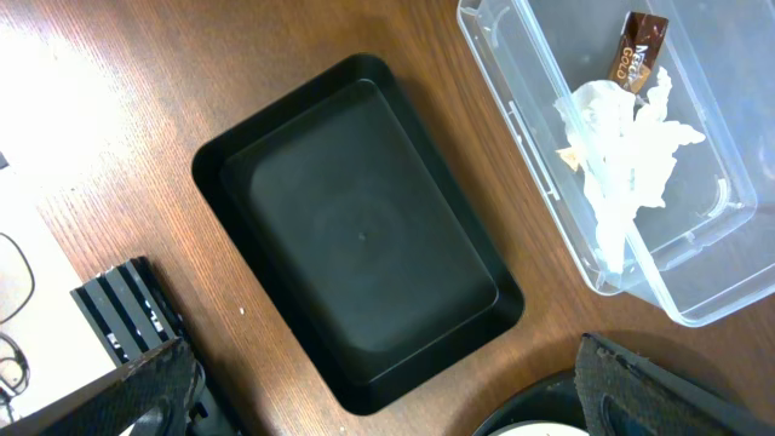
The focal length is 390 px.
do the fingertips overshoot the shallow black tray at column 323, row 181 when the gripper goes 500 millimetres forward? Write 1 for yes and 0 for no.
1

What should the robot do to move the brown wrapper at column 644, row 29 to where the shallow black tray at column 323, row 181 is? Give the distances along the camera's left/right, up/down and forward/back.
293 millimetres to the left, 138 millimetres down, 8 millimetres forward

